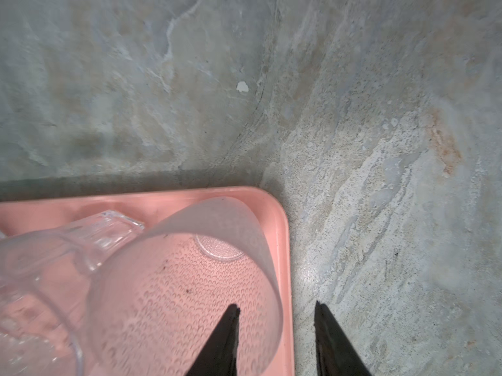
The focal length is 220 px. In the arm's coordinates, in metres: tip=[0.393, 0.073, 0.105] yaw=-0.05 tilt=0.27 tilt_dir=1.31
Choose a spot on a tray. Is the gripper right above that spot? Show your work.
Tray: pixel (17, 217)
Where the gripper would land: (266, 231)
Offset right in the image ≈ -0.191 m
Offset up in the image ≈ 0.016 m
Image right, in the arm's axes = (cos(yaw), sin(yaw)) = (cos(-0.05), sin(-0.05)) = (0.999, -0.050)
Image up, in the arm's axes = (-sin(yaw), cos(yaw)) = (0.050, 0.999)
Move = offset right * image right + offset up * image up = -0.191 * (0.999, -0.050) + 0.016 * (0.050, 0.999) = (-0.190, 0.026) m
Goal = tip + move = (0.393, 0.073) + (-0.190, 0.026) = (0.203, 0.099) m
Length of the move = sqrt((-0.190)^2 + 0.026^2) = 0.192 m
Lined up (within 0.02 m)? 0.192 >= 0.02, so no
